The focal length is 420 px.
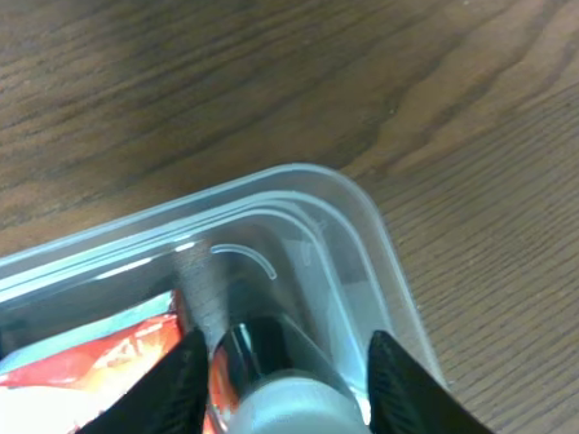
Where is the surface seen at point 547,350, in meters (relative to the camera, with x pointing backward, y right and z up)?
(-0.209, 0.129, -0.067)

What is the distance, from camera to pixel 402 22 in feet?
0.661

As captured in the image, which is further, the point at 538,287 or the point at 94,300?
the point at 538,287

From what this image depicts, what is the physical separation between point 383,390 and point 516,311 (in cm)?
15.7

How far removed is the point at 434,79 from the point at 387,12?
1.57 inches

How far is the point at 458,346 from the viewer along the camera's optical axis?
20.1 cm

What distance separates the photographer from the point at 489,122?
0.207 metres

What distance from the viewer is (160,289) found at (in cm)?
18.0

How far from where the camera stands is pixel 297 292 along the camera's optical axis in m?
0.190

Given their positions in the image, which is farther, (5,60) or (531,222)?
(531,222)

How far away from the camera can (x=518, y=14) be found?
0.694 ft

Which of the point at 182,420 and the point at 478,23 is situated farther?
the point at 478,23

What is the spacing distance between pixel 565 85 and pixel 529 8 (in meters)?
0.044

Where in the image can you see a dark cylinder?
(286, 394)

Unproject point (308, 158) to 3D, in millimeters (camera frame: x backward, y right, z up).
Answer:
(-192, 9, 27)

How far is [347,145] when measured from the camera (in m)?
0.196

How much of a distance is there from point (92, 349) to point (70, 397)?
16 millimetres

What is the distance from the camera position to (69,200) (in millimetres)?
175
